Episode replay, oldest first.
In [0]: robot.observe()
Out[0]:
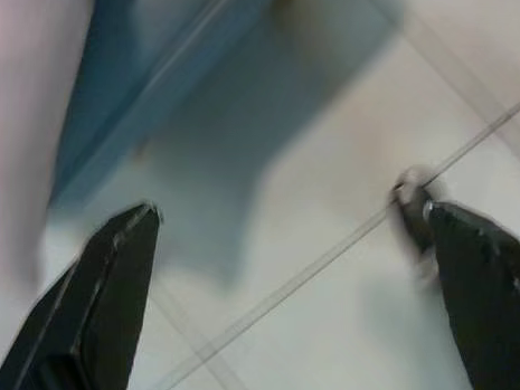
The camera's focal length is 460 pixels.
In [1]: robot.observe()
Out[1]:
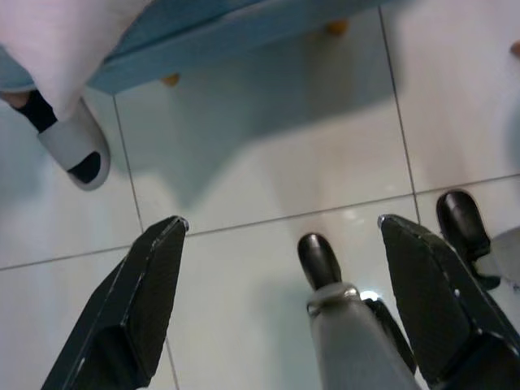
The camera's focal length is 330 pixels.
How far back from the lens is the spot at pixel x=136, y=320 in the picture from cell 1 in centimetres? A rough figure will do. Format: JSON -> {"answer_cm": 7}
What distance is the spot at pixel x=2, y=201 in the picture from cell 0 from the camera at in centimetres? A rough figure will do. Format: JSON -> {"answer_cm": 30}
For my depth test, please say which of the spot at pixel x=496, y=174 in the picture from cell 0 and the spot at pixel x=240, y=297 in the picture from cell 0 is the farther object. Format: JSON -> {"answer": "spot at pixel x=240, y=297 in the picture from cell 0"}
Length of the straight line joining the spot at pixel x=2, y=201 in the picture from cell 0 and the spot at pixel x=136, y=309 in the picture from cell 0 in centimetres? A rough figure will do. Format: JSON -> {"answer_cm": 25}
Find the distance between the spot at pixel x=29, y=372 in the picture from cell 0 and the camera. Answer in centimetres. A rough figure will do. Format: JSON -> {"answer_cm": 7}
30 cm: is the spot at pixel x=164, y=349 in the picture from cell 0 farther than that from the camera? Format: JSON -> {"answer": true}
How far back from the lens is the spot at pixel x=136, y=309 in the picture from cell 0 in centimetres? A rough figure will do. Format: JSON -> {"answer_cm": 10}
